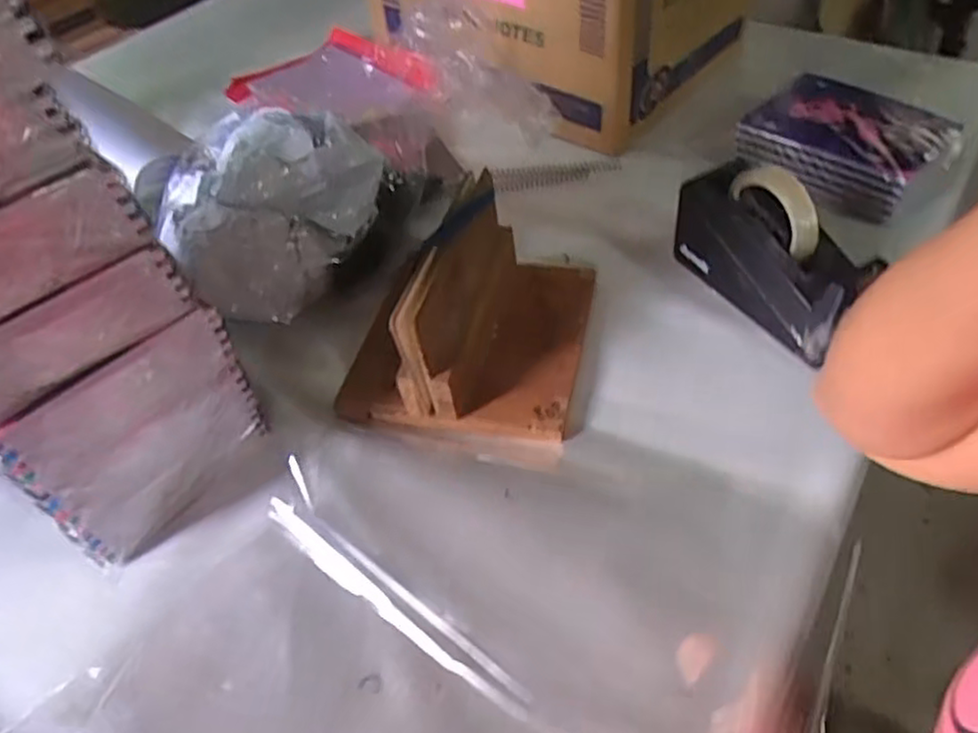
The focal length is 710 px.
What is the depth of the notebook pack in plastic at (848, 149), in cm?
82.1
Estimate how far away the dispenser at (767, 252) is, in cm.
65.1
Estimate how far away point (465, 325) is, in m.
0.559
